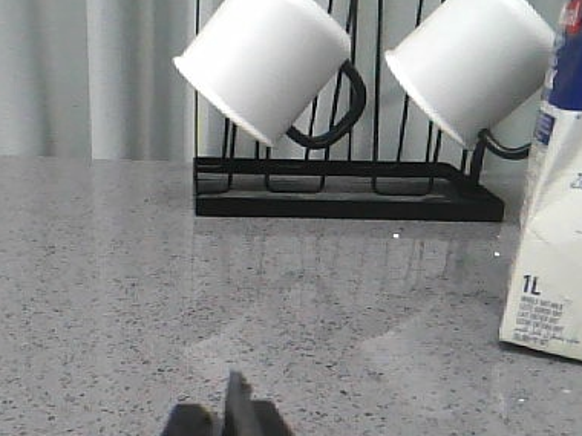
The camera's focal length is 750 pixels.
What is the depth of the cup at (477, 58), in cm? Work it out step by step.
True size ~ 8.4 cm
Edges: (434, 11), (519, 105)
Size in the image = sqrt((519 - 434)**2 + (105 - 11)**2) = 127 px
Distance = focal length * true size / size in the image = 750 * 8.4 / 127 = 49.6 cm
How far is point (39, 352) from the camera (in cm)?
33.8
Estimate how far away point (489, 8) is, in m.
0.477
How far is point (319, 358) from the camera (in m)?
0.342
